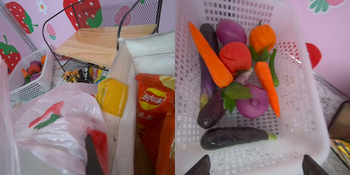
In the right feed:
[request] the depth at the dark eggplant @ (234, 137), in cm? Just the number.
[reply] 20.9
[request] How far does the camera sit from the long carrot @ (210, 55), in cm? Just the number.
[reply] 21.1
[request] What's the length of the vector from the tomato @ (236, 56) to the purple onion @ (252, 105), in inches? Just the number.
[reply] 4.0
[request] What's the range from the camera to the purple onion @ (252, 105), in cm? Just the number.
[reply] 21.9
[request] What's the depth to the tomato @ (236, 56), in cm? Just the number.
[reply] 22.2
